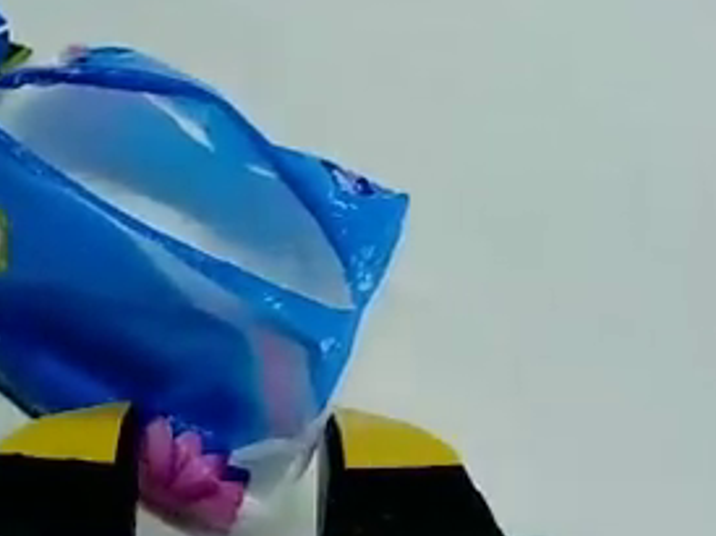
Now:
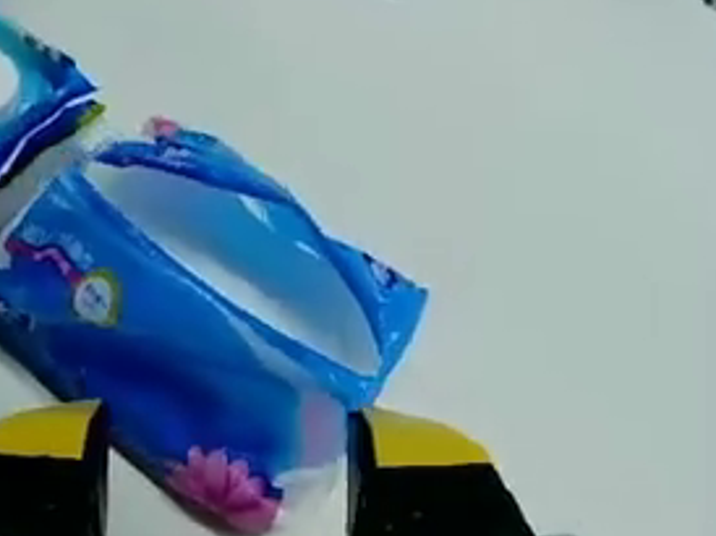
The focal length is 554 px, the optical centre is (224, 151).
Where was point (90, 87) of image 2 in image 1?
[0, 20]
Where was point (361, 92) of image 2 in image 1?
[324, 11]
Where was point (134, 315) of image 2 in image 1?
[29, 255]
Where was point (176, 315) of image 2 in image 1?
[77, 251]
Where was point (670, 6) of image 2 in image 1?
out of view
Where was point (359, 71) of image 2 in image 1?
out of view
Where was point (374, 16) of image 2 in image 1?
out of view
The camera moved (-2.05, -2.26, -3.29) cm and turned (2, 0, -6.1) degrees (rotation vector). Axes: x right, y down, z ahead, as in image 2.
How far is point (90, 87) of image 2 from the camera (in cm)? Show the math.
In image 1: (0, 20)
Lens distortion: too large to triangulate
Depth by eye: about 22.1 cm
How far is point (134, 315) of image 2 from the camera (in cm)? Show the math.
In image 1: (29, 255)
Lens distortion: too large to triangulate
Depth by eye: about 14.8 cm
